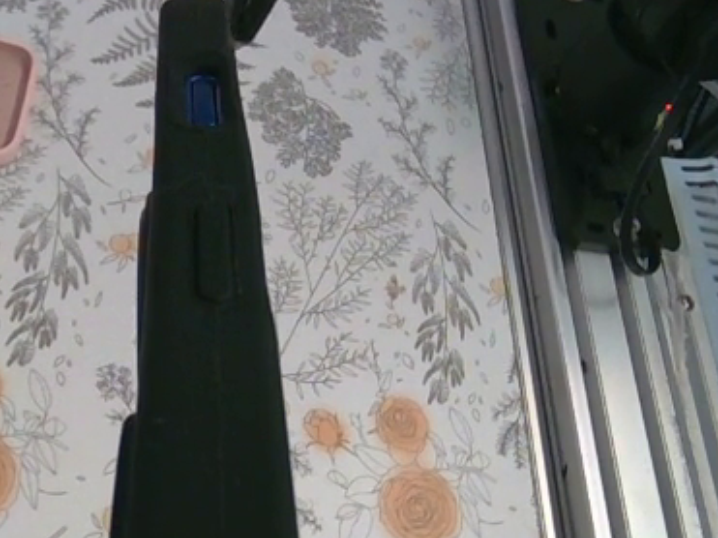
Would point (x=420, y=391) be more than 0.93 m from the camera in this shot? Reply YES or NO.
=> NO
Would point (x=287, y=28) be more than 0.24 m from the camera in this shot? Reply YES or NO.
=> YES
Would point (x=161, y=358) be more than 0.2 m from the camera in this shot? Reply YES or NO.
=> NO
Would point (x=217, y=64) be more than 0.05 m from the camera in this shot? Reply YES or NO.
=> YES
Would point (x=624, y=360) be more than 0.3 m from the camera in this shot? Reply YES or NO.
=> YES
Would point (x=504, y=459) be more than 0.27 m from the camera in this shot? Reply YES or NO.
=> YES
